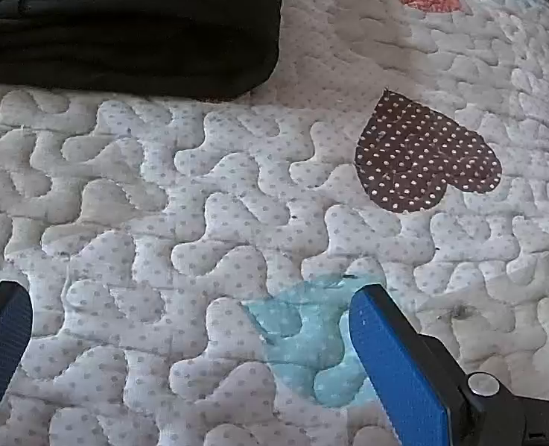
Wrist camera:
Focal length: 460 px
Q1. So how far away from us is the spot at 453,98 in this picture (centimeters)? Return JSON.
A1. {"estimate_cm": 23.4}

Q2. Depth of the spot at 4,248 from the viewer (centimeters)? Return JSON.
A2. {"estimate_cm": 14.4}

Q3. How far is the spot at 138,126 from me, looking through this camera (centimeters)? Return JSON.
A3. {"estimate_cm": 18.8}

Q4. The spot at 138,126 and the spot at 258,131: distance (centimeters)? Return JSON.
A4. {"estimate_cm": 5.3}

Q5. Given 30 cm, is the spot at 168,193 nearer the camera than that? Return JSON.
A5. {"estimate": true}

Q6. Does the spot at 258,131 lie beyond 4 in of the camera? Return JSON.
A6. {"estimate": true}

